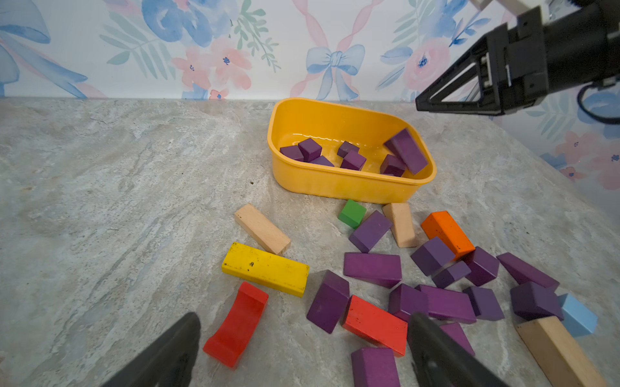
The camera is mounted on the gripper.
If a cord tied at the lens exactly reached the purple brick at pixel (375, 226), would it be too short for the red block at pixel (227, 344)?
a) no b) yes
a) no

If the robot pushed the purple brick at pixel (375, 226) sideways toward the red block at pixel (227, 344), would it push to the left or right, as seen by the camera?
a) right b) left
b) left

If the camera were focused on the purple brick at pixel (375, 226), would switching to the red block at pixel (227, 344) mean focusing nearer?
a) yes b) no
a) yes

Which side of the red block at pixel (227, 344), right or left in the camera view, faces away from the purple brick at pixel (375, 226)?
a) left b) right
a) left

